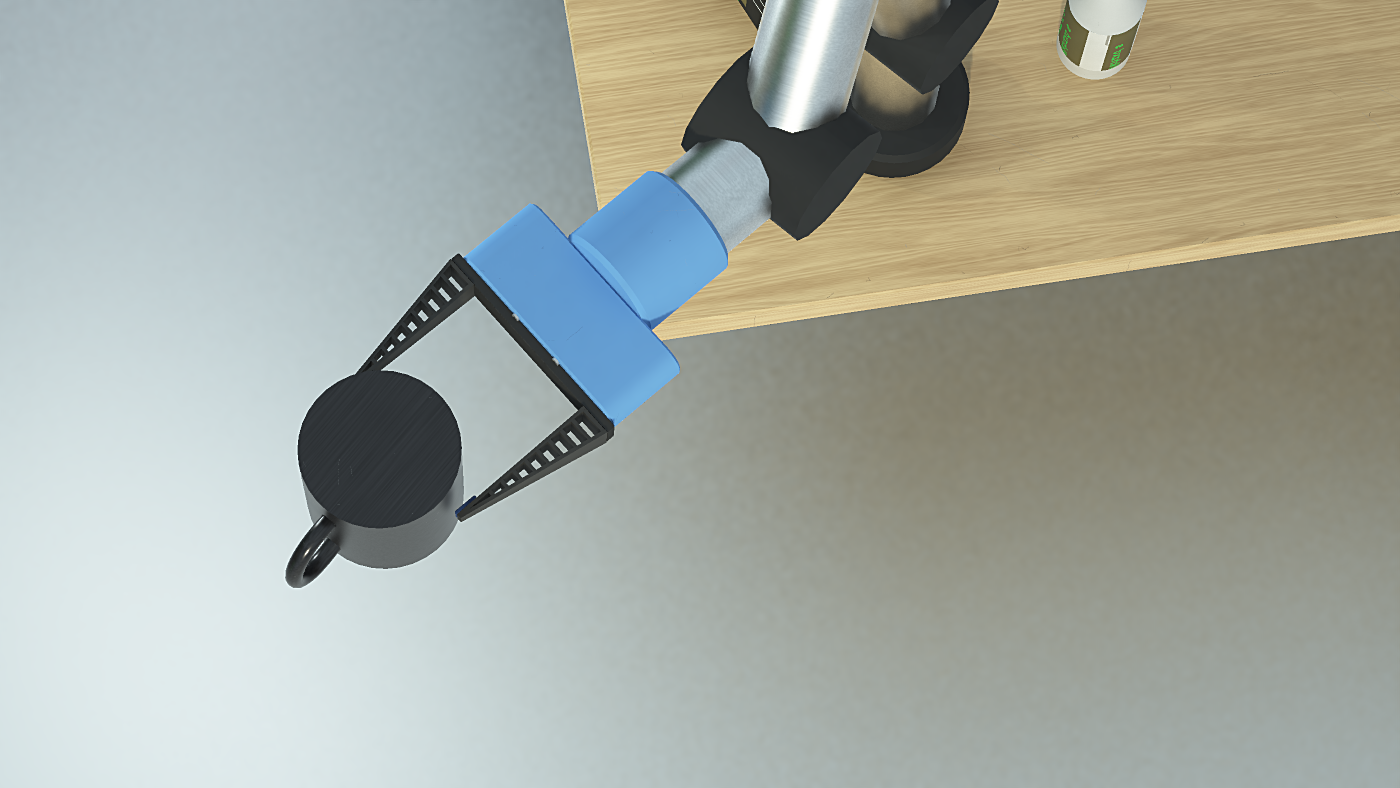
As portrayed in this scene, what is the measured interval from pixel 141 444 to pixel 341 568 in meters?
0.205

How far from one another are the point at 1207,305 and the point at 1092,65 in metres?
0.760

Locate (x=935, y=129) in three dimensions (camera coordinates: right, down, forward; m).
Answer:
(0.157, -0.176, 2.479)

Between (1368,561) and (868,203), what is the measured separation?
0.849 meters

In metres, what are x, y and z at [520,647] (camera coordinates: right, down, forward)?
(-0.151, 0.213, 3.128)

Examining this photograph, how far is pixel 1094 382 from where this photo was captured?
3208 mm

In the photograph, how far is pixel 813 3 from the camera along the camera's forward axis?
204.2cm

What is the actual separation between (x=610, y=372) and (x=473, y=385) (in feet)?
3.726

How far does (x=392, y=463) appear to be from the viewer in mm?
2017

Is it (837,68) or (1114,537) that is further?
(1114,537)

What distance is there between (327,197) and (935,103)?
908mm

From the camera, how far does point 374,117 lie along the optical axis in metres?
3.272

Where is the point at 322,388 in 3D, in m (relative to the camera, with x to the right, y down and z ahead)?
(-0.324, -0.005, 3.195)

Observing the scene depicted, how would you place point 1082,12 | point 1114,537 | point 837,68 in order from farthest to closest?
point 1114,537 → point 1082,12 → point 837,68

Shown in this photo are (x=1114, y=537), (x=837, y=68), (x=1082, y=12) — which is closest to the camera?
(x=837, y=68)

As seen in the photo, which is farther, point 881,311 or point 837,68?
point 881,311

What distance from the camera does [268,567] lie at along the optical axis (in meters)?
3.146

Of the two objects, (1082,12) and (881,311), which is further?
(881,311)

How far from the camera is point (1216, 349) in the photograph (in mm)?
3219

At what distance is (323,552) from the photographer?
6.813 ft

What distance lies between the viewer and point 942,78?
2.371m

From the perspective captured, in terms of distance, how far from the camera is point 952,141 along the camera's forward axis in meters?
2.489

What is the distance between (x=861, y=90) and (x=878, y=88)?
28 millimetres
